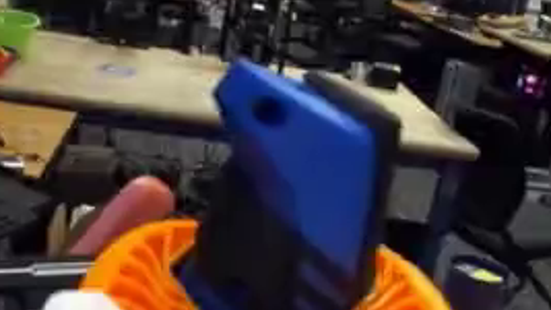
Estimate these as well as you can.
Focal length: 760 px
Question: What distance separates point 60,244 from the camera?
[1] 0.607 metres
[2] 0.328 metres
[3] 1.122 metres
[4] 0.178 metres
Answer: 3

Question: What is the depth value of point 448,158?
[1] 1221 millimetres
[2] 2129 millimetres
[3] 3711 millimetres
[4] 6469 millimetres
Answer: 2

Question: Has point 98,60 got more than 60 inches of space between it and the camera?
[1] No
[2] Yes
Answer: 2

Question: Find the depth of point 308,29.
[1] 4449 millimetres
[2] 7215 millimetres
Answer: 1

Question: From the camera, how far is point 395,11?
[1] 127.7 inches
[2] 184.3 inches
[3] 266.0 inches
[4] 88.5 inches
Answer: 2

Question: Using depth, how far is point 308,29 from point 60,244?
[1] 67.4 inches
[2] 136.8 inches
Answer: 2

